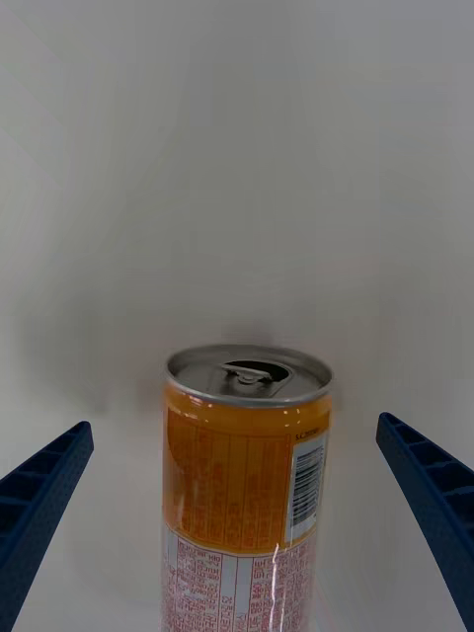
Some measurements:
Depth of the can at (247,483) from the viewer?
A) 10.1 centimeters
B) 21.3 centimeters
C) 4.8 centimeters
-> A) 10.1 centimeters
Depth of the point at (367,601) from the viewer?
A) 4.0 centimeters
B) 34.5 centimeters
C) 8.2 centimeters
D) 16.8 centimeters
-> D) 16.8 centimeters
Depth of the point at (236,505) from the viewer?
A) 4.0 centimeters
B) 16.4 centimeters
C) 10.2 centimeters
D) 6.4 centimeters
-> C) 10.2 centimeters
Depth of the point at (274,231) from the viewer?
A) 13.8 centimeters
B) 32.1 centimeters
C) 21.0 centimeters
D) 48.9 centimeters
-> A) 13.8 centimeters
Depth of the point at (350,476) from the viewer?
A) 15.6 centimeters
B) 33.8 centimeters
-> A) 15.6 centimeters
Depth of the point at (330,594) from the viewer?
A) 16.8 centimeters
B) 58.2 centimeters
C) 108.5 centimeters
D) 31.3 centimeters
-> A) 16.8 centimeters
